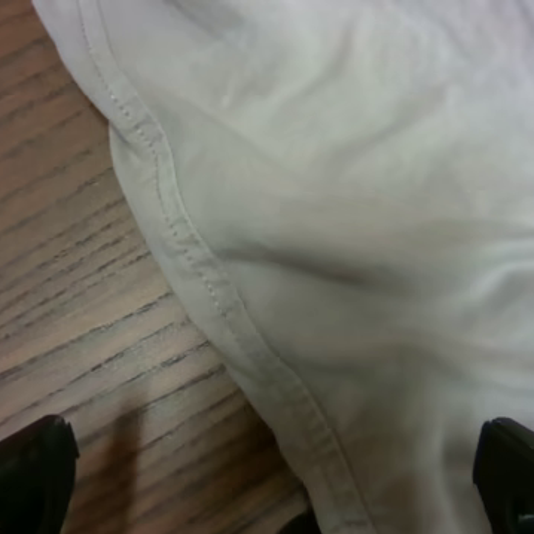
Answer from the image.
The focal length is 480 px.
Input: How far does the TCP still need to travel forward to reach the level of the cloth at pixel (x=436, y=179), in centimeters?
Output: around 6.5cm
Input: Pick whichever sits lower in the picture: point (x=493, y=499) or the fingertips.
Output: point (x=493, y=499)
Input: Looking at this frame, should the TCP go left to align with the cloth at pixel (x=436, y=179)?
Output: no
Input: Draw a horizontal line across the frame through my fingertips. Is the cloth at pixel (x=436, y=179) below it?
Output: no
